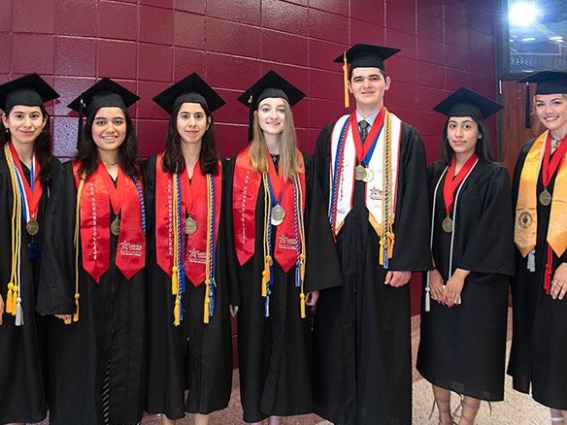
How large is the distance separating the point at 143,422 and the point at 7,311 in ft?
3.85

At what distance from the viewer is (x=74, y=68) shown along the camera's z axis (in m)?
2.94

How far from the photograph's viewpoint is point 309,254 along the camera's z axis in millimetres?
2373

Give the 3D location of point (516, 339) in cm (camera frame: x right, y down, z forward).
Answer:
(115, 63, 252)

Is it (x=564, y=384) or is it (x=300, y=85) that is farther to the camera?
(x=300, y=85)

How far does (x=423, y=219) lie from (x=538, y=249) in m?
0.56

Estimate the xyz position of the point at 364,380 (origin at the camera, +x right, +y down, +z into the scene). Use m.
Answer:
(0.39, 0.80, 2.38)

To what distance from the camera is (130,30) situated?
121 inches

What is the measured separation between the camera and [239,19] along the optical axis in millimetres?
3475

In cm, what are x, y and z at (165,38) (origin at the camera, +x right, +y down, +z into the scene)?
(-76, -112, 317)

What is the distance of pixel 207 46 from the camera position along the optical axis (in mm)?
3335

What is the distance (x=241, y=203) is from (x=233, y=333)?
1.47 meters

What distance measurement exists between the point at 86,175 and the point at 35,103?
0.42 meters

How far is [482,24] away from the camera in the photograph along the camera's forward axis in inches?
203

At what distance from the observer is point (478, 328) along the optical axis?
237 cm

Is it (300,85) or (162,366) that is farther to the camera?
(300,85)

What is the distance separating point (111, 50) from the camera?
119 inches

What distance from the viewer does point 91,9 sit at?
2.97 meters

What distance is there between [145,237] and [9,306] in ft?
2.10

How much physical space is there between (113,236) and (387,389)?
1466 millimetres
